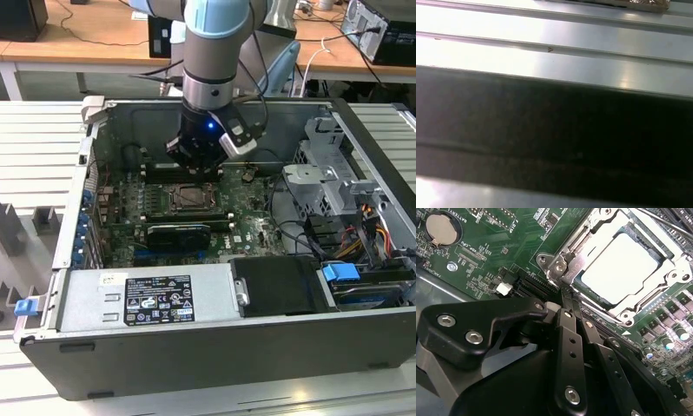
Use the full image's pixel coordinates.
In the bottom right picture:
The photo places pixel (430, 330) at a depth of six centimetres.
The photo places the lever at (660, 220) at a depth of twelve centimetres.
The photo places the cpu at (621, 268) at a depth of fourteen centimetres.
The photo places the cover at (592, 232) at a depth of twelve centimetres.
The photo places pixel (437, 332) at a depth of six centimetres.
